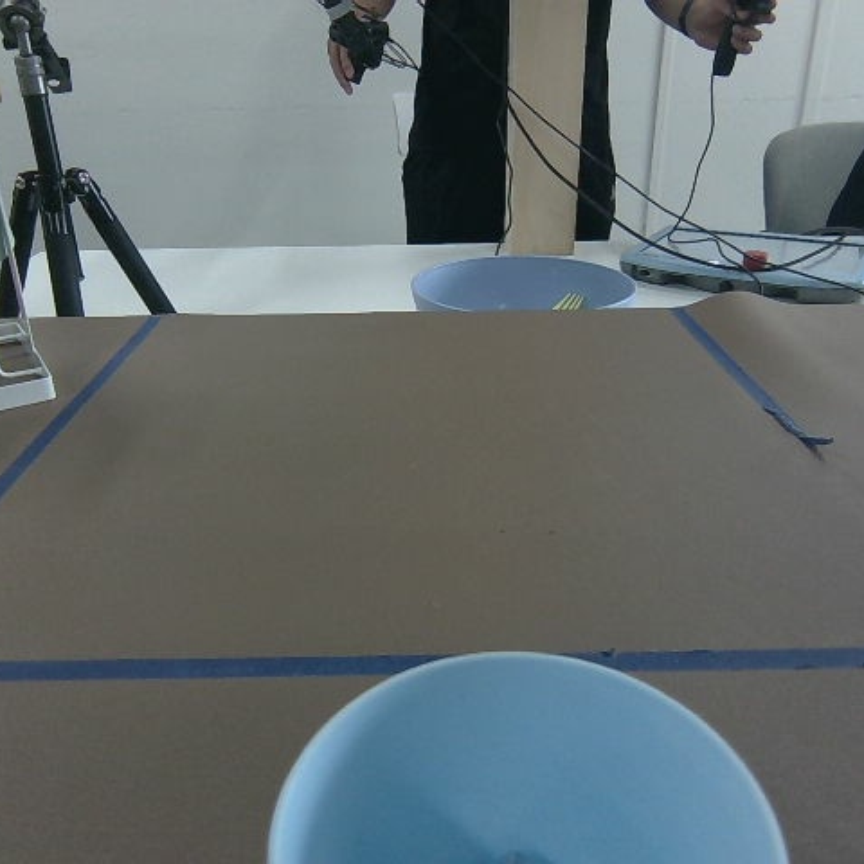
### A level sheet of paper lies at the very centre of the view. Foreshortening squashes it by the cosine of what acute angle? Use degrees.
around 64 degrees

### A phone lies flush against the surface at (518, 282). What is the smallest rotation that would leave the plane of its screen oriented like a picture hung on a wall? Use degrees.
around 39 degrees

